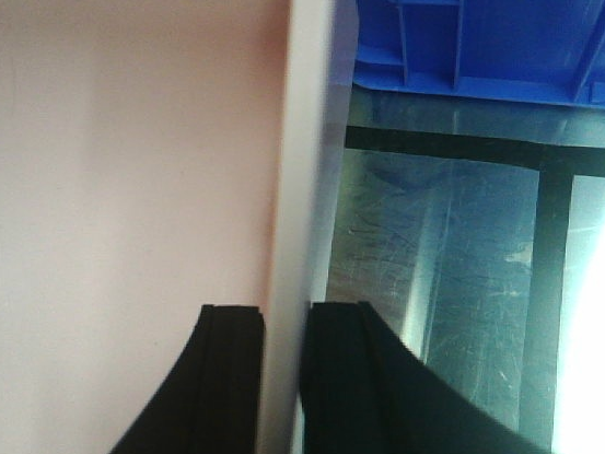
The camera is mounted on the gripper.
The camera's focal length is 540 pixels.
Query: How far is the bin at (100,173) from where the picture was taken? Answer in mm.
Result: Somewhere near 185 mm.
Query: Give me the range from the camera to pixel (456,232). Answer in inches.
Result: The camera is 13 in from pixel (456,232).
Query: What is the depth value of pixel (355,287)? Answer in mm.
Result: Approximately 325 mm.
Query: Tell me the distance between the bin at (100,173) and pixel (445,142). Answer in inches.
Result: About 9 in apart.
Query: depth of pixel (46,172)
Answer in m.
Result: I'd say 0.19 m.
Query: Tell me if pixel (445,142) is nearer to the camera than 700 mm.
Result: yes
